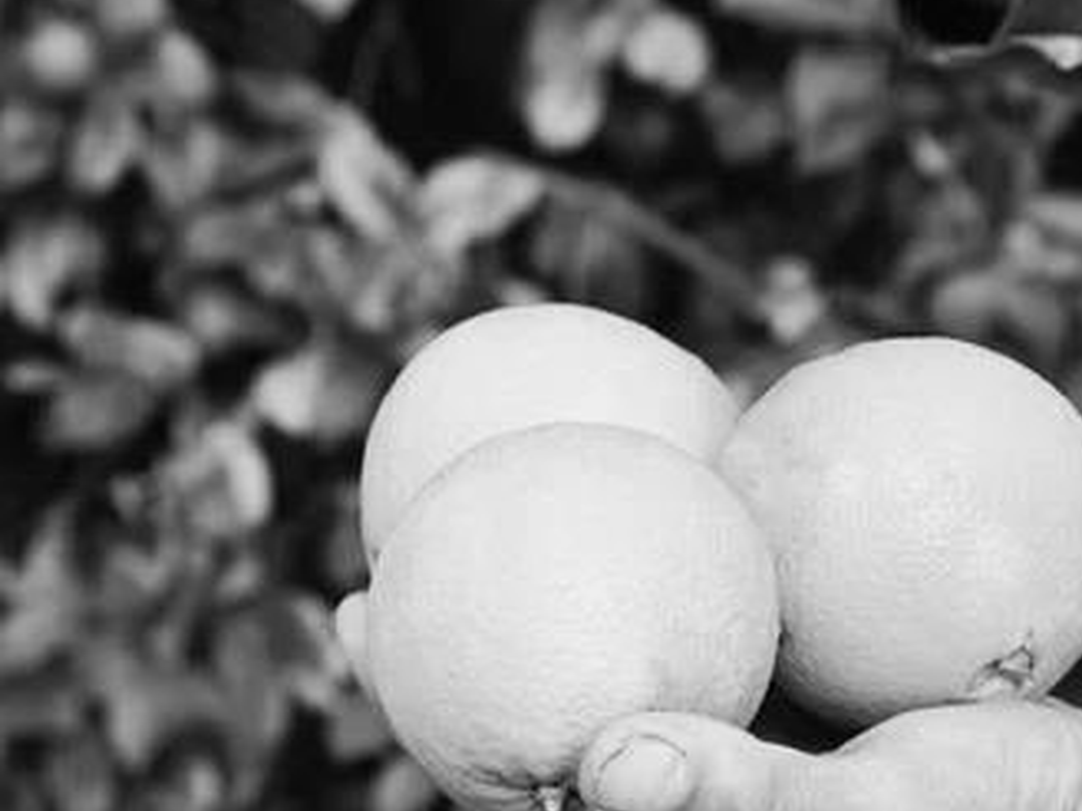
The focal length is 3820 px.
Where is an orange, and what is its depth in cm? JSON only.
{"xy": [565, 608], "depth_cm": 72.0}
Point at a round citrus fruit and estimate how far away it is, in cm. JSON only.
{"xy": [928, 525], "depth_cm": 76.1}
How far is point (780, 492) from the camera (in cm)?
77.6
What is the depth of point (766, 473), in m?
0.780
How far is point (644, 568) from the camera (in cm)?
72.1
